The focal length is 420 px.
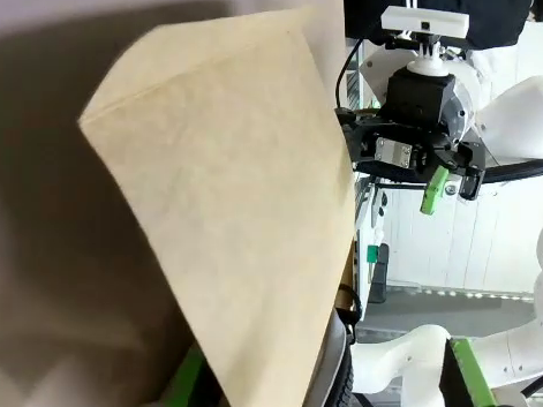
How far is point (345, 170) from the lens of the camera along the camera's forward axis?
1.056ft

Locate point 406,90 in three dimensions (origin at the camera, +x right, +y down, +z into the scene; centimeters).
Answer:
(11.9, -10.2, 35.1)

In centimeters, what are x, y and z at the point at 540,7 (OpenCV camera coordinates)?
(103.1, -79.0, 127.3)

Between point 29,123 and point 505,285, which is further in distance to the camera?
point 505,285

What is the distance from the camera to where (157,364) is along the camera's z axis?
0.767 ft

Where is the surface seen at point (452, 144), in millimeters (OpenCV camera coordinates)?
(143, -48, 310)

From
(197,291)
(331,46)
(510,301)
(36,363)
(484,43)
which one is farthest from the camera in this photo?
(510,301)

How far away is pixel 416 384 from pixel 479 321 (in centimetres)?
325.3

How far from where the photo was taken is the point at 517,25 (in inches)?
49.64

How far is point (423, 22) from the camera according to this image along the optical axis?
33.2cm

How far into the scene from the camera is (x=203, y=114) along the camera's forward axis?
0.14m

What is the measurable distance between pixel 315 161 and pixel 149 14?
5.08 inches

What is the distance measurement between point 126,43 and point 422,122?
0.26 m

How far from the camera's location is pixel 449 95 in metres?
0.35

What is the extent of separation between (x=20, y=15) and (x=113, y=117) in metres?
0.08

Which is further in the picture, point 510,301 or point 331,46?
point 510,301

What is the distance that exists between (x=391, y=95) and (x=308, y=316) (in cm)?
23.1

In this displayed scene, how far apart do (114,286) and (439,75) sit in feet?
1.06

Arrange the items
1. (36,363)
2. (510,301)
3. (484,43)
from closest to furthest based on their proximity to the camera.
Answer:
(36,363)
(484,43)
(510,301)

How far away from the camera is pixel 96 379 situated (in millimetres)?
181

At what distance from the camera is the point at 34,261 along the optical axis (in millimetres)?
148

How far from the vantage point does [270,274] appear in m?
0.17

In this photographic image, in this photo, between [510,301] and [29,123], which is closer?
[29,123]
